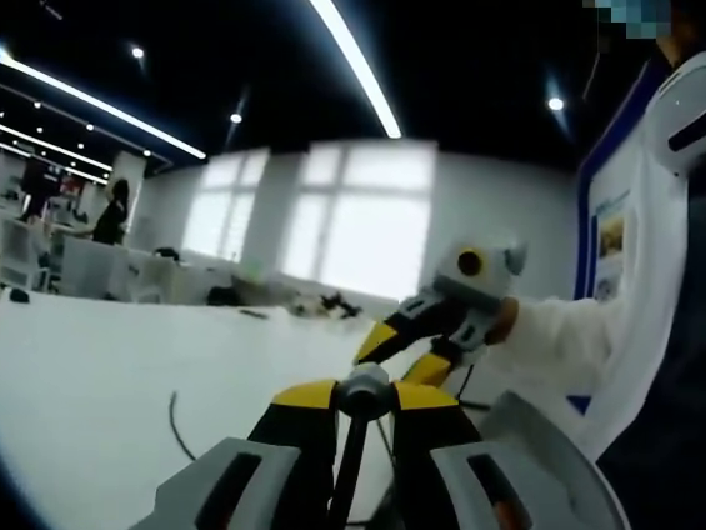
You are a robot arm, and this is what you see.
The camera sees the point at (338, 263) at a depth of 9 feet.
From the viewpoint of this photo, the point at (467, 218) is 8 feet away.
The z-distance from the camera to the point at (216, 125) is 11 feet.
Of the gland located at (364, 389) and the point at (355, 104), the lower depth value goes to the gland located at (364, 389).
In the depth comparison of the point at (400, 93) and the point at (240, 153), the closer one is the point at (400, 93).
